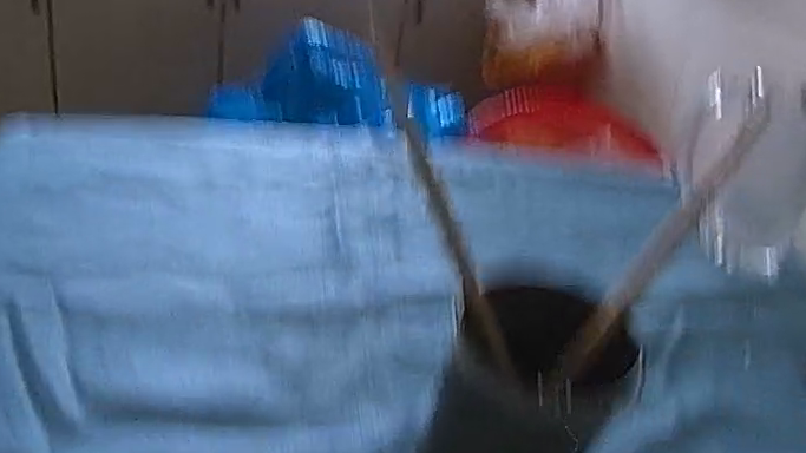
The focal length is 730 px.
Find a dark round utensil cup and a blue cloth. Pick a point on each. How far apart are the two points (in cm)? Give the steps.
Dark round utensil cup: at (503, 442), depth: about 27.9 cm
Blue cloth: at (130, 303), depth: about 40.8 cm
Gap across the image: about 20.4 cm
Depth gap = 40.8 - 27.9 = 12.9 cm
Total distance = sqrt(gap across the image^2 + depth gap^2) = sqrt(20.4^2 + 12.9^2) = 24.1 cm
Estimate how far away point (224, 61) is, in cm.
141.4
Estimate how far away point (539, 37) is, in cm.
120.1
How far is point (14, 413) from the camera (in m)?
0.329
